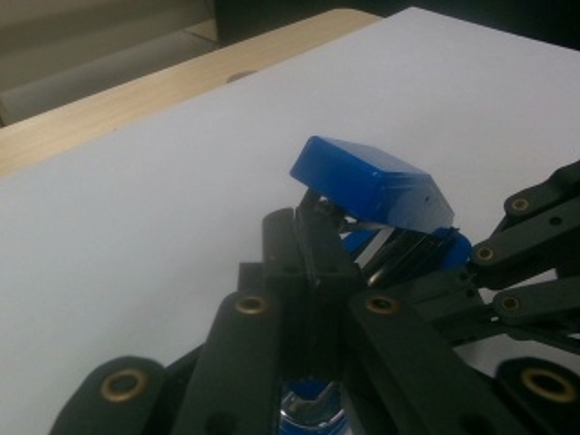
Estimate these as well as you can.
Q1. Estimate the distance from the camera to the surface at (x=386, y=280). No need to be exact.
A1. Around 17 cm.

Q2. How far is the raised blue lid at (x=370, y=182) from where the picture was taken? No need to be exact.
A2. Around 10 cm.

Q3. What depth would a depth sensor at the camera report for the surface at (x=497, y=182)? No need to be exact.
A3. That's 26 cm.

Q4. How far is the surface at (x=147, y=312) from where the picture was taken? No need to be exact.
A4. 17 cm.

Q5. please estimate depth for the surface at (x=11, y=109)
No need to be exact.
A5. 116 cm from the camera.

